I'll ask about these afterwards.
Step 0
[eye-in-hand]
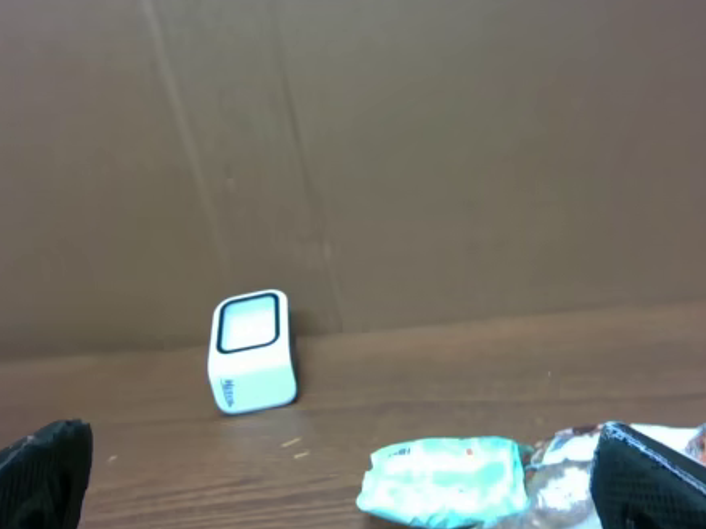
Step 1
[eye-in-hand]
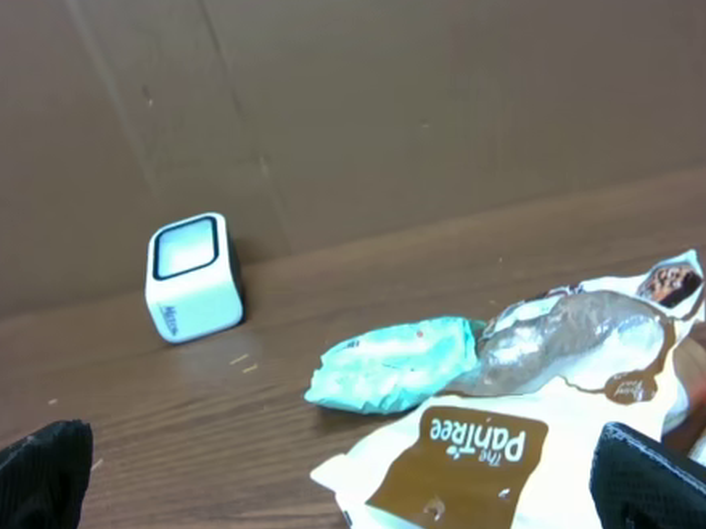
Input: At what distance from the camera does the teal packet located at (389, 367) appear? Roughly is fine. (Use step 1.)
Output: 15 inches
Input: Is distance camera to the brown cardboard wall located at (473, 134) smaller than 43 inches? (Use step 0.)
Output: Yes
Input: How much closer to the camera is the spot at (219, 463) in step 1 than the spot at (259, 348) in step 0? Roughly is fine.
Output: 8 inches
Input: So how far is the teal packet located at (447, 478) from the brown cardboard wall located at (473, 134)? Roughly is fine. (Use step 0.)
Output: 14 inches
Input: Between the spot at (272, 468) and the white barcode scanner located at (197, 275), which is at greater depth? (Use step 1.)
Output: The white barcode scanner located at (197, 275)
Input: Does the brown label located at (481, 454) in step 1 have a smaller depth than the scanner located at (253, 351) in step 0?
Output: Yes
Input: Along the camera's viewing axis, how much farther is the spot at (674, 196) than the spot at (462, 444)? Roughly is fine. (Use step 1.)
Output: 11 inches
